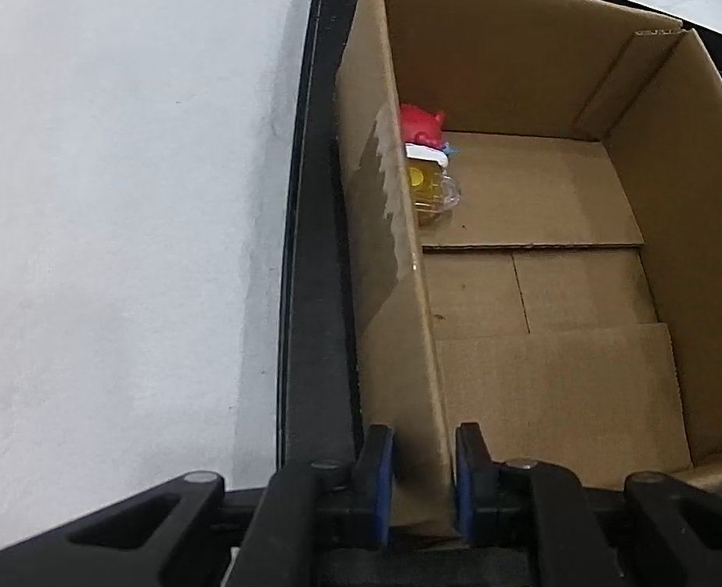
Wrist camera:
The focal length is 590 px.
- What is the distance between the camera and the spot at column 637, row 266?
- About 27.3 cm.
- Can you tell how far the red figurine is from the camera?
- 25.4 cm.
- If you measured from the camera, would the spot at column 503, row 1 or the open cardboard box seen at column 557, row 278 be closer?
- The closer one is the spot at column 503, row 1.
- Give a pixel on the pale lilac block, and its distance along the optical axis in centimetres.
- I can't tell, because I don't see any pale lilac block.
